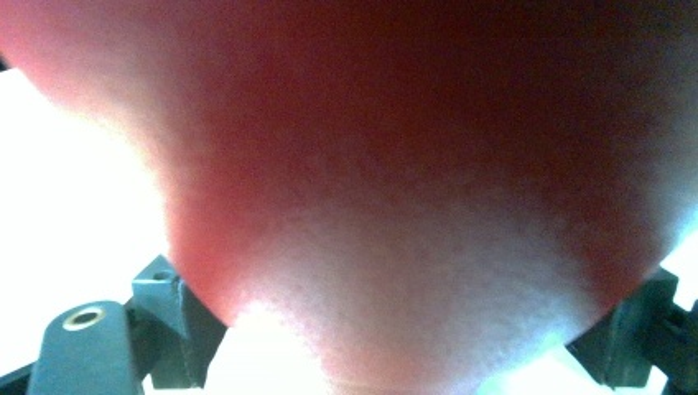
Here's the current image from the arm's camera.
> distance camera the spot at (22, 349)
The z-distance from the camera to the spot at (22, 349) is 146 mm.
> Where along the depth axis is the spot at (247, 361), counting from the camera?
The image puts the spot at (247, 361) at a depth of 143 mm.
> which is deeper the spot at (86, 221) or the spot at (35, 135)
Of the spot at (86, 221) and the spot at (35, 135), the more remote from the camera is the spot at (35, 135).
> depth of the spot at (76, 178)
From where the picture was taken, the spot at (76, 178) is about 223 mm away.
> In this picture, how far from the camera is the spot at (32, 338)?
Seen from the camera, the spot at (32, 338) lies at a depth of 152 mm.
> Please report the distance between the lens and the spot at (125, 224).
As far as I can tell, the spot at (125, 224) is 198 mm from the camera.
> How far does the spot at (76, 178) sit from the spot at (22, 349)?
A string stretched from the spot at (22, 349) to the spot at (76, 178) would measure 113 mm.
